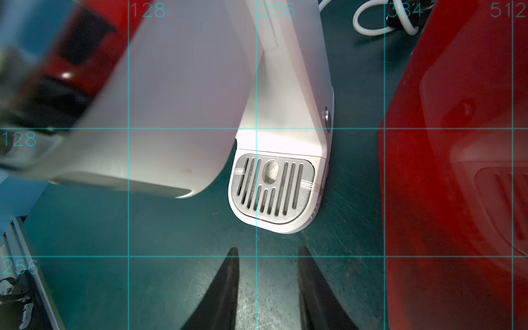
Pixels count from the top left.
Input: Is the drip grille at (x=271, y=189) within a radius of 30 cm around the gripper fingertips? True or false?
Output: True.
